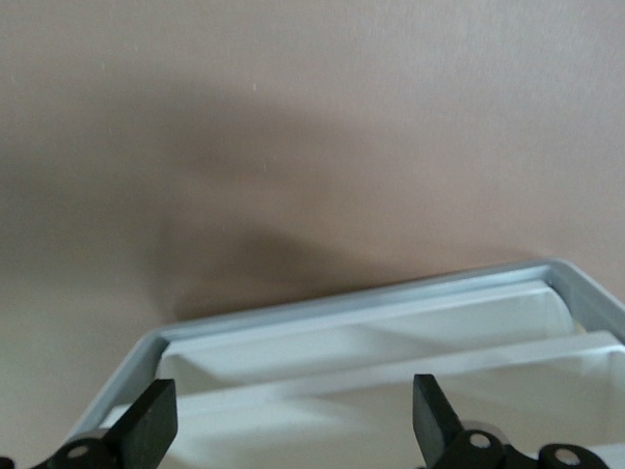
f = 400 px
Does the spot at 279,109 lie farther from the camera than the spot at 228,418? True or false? True
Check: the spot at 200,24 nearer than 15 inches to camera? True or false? True
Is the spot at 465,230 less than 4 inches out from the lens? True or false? False
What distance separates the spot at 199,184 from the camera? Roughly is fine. It's about 10 inches away.
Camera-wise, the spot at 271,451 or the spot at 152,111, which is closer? Pretty sure it's the spot at 271,451.
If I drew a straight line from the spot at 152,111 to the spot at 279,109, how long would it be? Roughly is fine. Somewhere around 3 inches.
